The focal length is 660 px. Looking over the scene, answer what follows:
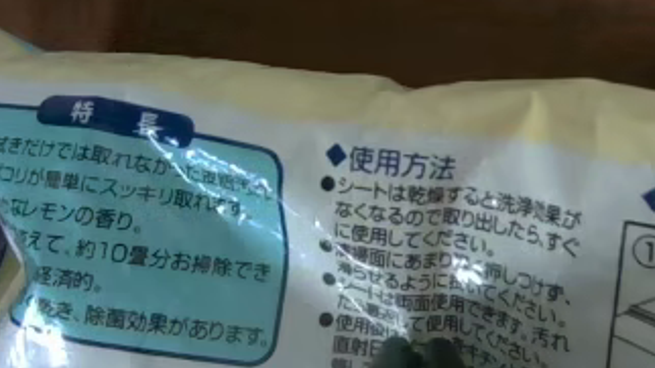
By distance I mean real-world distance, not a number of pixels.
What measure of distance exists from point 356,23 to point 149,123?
38 millimetres

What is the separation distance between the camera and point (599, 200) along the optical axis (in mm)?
76

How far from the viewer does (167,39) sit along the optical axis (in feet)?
0.440

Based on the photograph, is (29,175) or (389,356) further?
(29,175)

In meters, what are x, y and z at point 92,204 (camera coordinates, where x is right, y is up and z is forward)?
(-0.034, -0.003, 0.104)

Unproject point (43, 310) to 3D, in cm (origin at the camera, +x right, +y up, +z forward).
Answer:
(-4.3, -1.9, 11.0)

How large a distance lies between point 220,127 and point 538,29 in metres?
0.049

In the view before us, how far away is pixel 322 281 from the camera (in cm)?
9.4

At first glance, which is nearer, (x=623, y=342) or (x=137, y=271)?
(x=623, y=342)

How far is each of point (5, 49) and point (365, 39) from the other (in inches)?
2.29

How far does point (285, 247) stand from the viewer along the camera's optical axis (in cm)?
9.4

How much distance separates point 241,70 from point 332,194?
24mm

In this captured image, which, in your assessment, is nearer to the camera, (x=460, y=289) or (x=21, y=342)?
(x=460, y=289)

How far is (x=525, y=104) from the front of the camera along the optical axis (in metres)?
0.080

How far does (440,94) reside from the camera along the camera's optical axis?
0.086 meters

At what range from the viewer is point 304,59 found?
0.390 ft

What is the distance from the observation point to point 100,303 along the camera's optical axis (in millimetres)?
106

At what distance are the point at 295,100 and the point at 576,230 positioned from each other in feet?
0.135

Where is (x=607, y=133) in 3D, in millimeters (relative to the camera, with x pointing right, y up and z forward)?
(34, 6, 75)

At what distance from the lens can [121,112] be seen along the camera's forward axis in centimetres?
10.0
